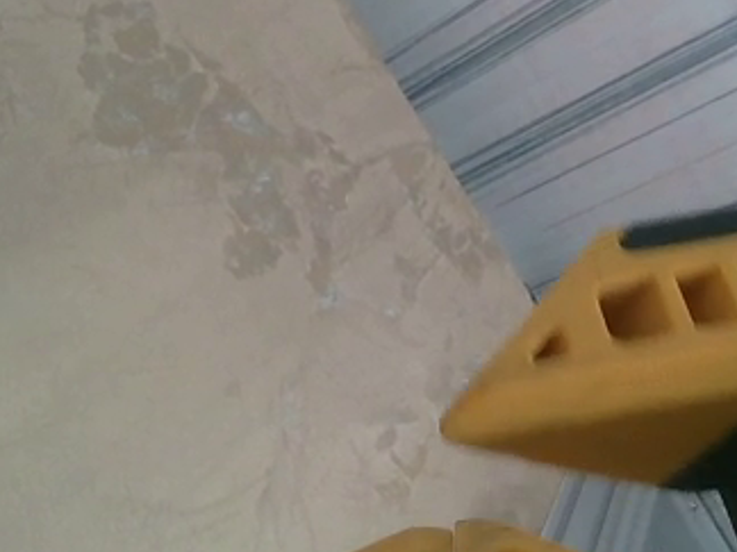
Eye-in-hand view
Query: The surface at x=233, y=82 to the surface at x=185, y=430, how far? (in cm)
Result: 19.3 centimeters
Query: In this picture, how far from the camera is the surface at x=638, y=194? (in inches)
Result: 25.0 inches
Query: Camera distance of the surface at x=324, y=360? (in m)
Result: 0.451 meters
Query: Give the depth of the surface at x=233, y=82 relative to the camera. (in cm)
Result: 47.6 centimeters
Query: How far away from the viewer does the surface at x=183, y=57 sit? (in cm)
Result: 45.4 centimeters
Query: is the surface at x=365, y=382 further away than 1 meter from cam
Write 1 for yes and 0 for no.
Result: 0
